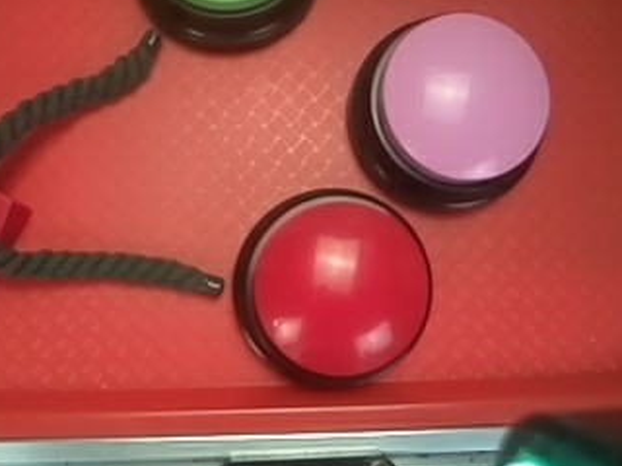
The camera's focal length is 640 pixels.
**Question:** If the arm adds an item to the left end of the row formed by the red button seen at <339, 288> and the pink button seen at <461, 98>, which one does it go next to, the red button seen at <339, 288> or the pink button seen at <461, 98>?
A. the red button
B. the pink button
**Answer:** A

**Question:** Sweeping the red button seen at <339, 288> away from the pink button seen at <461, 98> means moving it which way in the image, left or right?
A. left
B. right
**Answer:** A

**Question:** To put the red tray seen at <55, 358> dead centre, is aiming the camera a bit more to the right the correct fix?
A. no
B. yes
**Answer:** A

